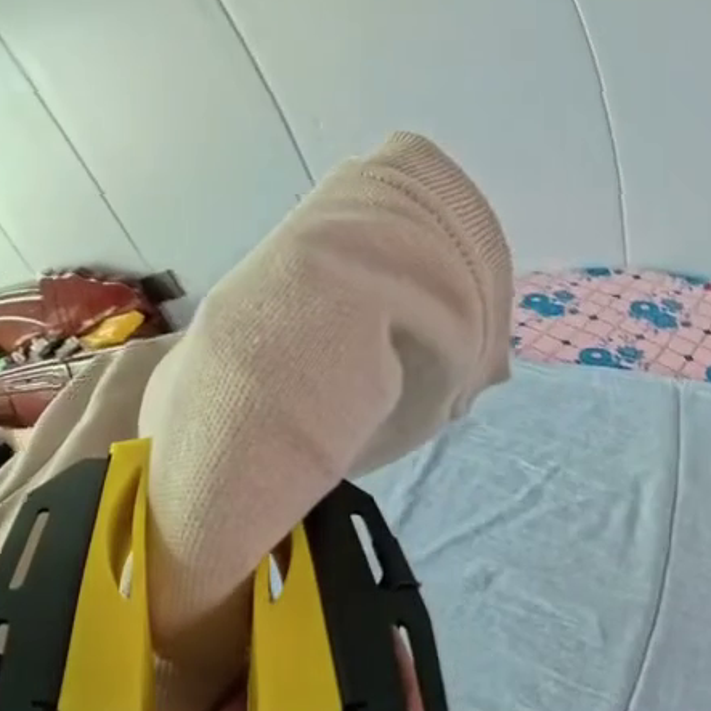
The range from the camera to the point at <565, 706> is 9.8 inches.
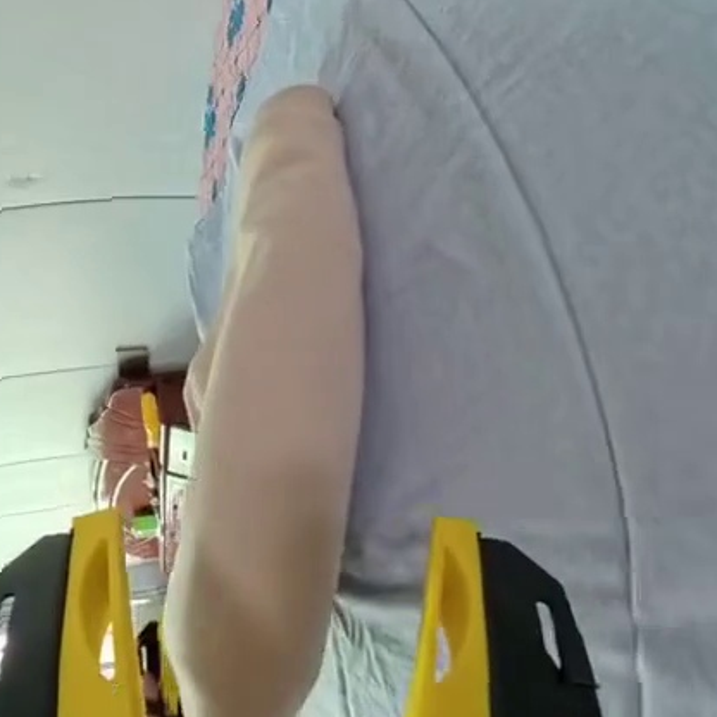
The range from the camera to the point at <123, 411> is 48.3 inches.
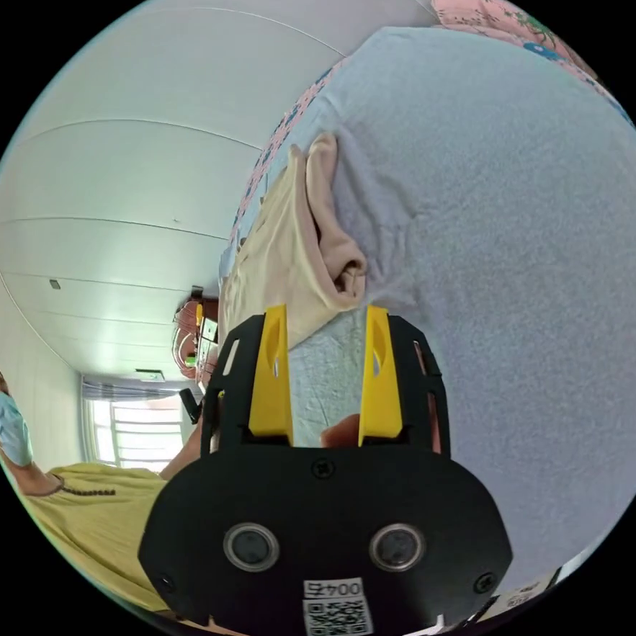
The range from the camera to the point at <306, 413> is 10.3 inches.
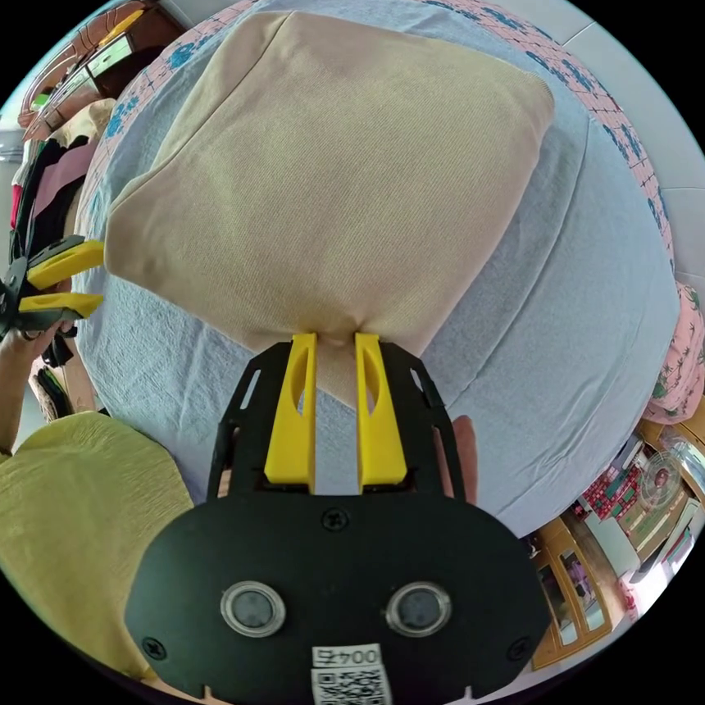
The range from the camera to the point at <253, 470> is 2.3 inches.
